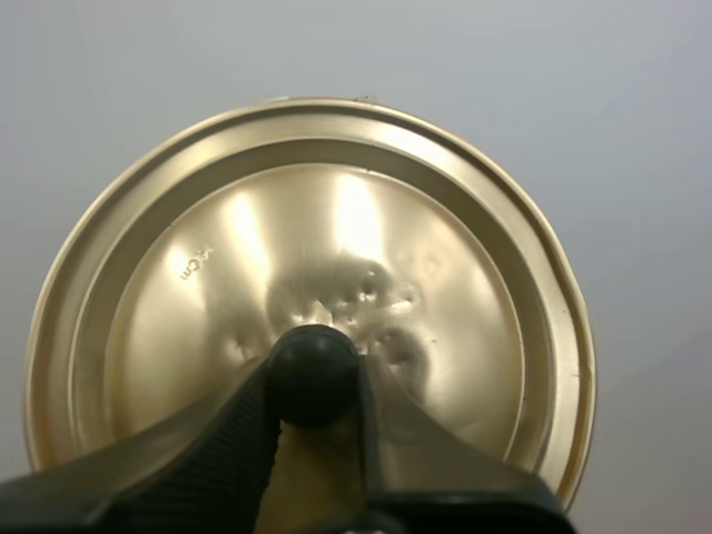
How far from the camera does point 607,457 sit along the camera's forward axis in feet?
1.56

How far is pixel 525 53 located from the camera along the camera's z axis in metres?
0.38

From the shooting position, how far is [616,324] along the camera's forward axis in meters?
0.43

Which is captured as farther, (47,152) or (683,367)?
(683,367)

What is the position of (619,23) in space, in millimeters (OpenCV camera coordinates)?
(223, -212, 374)

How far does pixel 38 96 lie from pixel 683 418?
713mm

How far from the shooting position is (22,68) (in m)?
0.37

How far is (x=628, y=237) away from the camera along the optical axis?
0.40 metres

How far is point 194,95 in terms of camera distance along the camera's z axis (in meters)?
0.38

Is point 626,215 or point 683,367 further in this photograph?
point 683,367

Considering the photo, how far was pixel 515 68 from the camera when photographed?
0.38m

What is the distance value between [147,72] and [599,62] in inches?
15.62

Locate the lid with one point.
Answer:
[335,268]

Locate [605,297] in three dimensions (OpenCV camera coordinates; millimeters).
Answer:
(235, 31, 417)

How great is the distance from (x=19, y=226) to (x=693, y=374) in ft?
2.21

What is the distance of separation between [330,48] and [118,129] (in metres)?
0.20

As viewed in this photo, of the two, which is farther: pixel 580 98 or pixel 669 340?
pixel 669 340

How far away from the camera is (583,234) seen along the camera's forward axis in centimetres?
39.7
